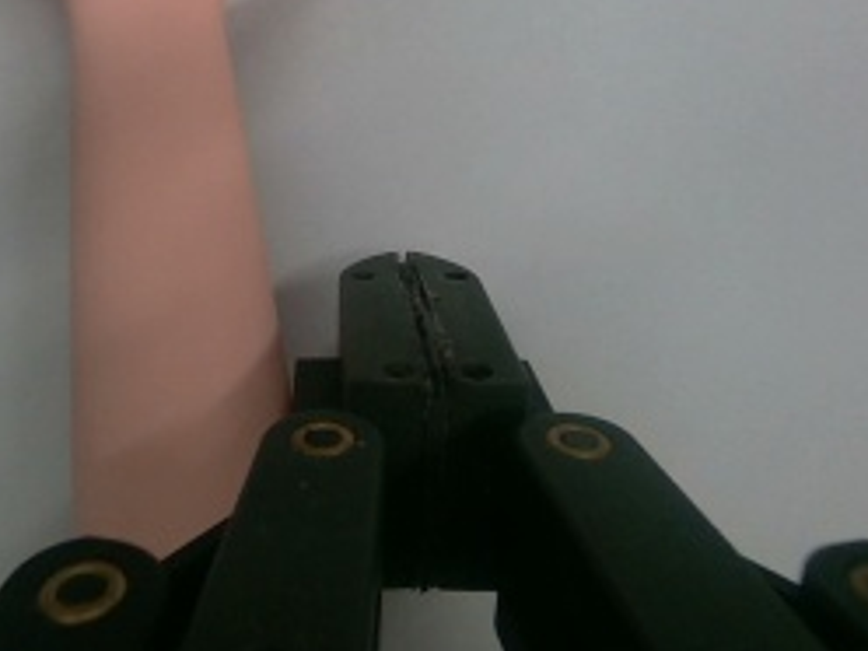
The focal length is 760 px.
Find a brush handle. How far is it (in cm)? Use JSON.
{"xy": [180, 362], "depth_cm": 8.9}
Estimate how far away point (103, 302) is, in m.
0.09
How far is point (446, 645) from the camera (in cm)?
9.7
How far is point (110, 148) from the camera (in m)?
0.11
